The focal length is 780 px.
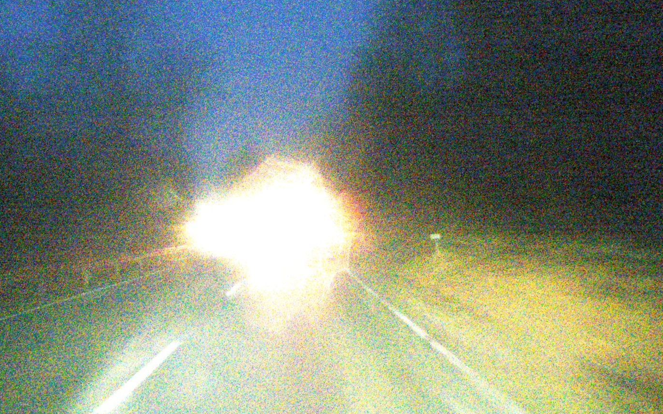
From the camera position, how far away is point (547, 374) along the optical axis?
7.77 m

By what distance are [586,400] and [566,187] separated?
16.0m

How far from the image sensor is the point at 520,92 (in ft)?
84.3

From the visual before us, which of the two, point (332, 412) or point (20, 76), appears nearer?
point (332, 412)

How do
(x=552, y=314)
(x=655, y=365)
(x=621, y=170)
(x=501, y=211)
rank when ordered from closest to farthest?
(x=655, y=365) → (x=552, y=314) → (x=621, y=170) → (x=501, y=211)

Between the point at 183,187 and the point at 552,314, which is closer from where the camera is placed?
the point at 552,314

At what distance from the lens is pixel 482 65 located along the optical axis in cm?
2334

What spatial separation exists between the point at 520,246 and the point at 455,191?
38.9 feet

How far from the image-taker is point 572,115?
21433mm

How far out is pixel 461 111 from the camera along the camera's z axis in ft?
87.7

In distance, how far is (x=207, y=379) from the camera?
8.09 meters

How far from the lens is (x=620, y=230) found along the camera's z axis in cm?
1804

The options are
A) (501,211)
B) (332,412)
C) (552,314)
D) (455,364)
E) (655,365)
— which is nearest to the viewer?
(332,412)

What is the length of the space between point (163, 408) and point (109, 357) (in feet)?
9.81

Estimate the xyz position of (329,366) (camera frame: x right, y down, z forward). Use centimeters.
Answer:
(-3, 178, 907)

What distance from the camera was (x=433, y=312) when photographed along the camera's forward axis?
13.3 m

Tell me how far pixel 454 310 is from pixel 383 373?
5605mm

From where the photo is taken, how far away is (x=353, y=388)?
774 cm

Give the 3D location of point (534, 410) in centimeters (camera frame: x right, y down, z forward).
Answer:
(178, 170, 679)

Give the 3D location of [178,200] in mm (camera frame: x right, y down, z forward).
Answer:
(-11916, -441, 60316)

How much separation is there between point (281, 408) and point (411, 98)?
3682 cm

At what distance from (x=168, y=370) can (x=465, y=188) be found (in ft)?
93.1

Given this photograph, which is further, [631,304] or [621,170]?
[621,170]
